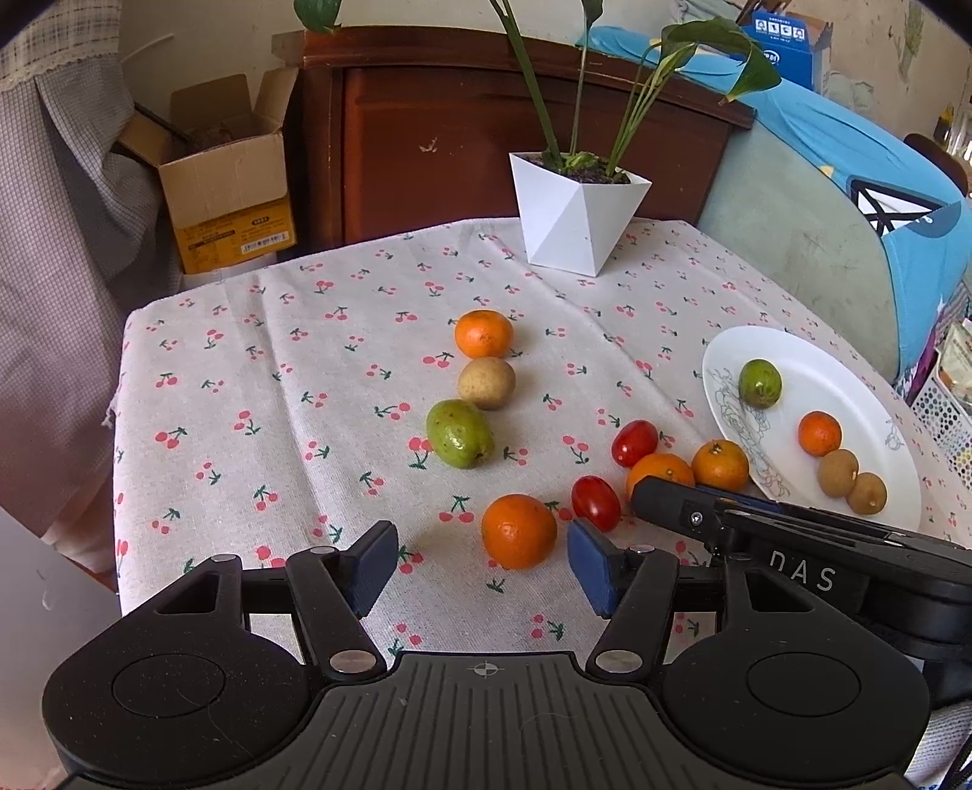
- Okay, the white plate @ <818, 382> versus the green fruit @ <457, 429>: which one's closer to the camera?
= green fruit
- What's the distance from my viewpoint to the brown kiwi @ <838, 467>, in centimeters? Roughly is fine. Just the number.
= 20
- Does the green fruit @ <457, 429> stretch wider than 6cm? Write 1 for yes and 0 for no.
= 0
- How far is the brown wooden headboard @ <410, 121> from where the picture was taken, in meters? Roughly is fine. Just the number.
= 0.28
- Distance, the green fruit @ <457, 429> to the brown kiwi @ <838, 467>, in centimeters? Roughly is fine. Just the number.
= 22
